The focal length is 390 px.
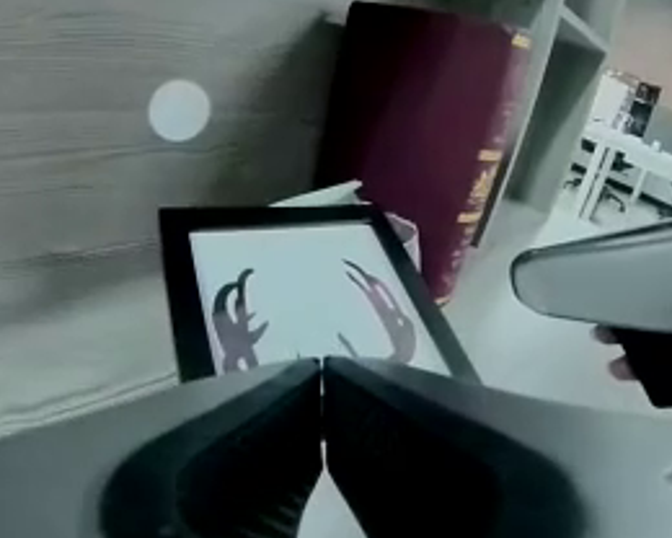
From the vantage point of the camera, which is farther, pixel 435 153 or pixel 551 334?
pixel 551 334

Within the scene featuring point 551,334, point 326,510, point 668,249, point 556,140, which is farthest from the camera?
point 556,140

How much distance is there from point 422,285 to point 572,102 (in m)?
0.484

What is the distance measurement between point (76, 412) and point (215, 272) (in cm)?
10.2

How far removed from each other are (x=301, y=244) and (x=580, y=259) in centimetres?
14.8

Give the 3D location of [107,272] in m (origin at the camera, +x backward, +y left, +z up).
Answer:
(-0.262, 0.166, -0.009)

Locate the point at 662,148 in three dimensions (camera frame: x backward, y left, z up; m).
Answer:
(-1.836, -1.912, 0.591)

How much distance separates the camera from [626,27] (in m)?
3.485

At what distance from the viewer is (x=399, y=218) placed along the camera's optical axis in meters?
0.289

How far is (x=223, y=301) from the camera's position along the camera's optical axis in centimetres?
18.9

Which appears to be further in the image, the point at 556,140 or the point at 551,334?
the point at 556,140

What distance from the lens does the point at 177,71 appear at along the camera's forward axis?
0.798ft

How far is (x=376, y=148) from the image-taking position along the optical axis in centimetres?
30.5

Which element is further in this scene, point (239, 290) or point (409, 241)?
point (409, 241)

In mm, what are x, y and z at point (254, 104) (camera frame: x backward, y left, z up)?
(-301, 68, 136)

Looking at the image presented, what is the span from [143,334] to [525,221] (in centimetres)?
52.3

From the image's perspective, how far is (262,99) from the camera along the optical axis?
303mm

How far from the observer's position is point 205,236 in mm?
205

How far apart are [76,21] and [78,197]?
0.412 feet

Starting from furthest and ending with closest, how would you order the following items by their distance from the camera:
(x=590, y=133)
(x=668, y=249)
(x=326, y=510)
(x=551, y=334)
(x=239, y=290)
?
(x=590, y=133) > (x=551, y=334) > (x=239, y=290) > (x=326, y=510) > (x=668, y=249)

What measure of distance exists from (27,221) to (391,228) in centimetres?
26.1

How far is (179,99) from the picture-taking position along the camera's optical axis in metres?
0.257

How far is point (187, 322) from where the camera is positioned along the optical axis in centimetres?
17.4
